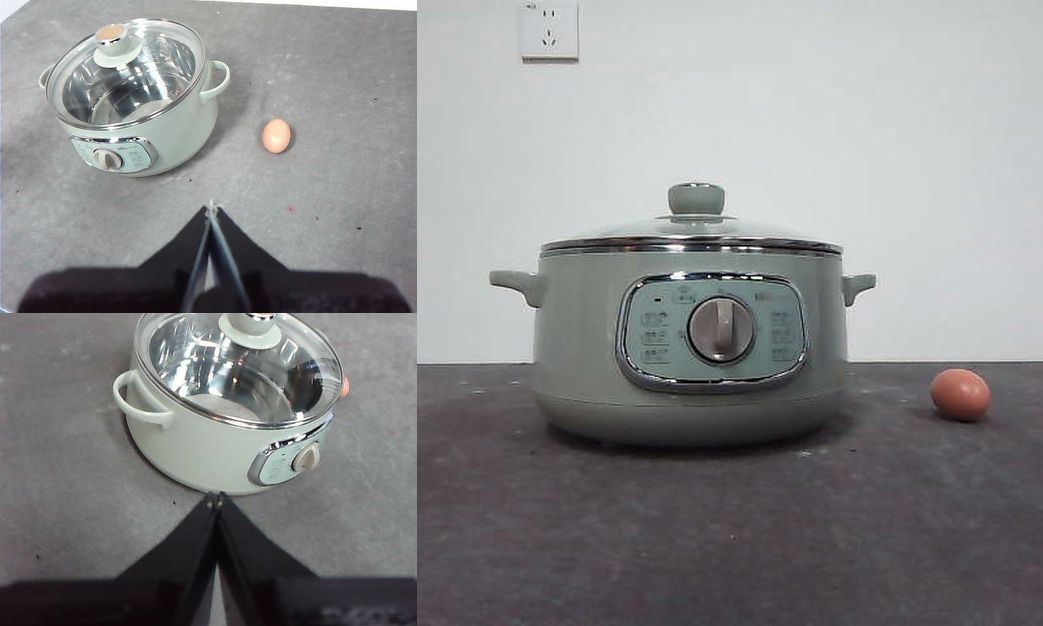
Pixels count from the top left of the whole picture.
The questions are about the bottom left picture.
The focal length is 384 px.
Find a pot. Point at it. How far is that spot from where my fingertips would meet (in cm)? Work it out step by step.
Where the fingertips would meet: pixel (215, 504), depth ≈ 13.3 cm
Pot: pixel (226, 393), depth ≈ 55.4 cm
Forward = object depth − fingertip depth = 55.4 − 13.3 = 42.1 cm
Right of the fingertips ≈ 1.6 cm
Down from the fingertips ≈ -7.6 cm
Distance = √(forward² + right² + down²) = √(42.1² + 1.6² + (-7.6)²) = 42.8 cm
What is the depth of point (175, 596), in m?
0.068
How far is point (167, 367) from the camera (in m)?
0.487
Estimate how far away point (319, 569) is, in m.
0.427
